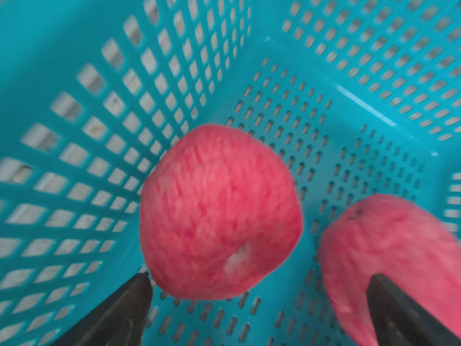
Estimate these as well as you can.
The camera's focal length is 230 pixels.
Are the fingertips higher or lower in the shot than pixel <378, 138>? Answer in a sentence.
The fingertips are lower in the shot.
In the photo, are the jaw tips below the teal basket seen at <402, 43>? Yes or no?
Yes.
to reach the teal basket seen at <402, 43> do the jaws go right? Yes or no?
yes
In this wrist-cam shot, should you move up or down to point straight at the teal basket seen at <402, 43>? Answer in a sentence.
In this camera frame, the fingers aim at the teal basket seen at <402, 43> once they move up.
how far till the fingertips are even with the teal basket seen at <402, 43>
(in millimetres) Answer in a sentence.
The forward distance from the fingertips along the approach axis to the teal basket seen at <402, 43> is 104 mm.
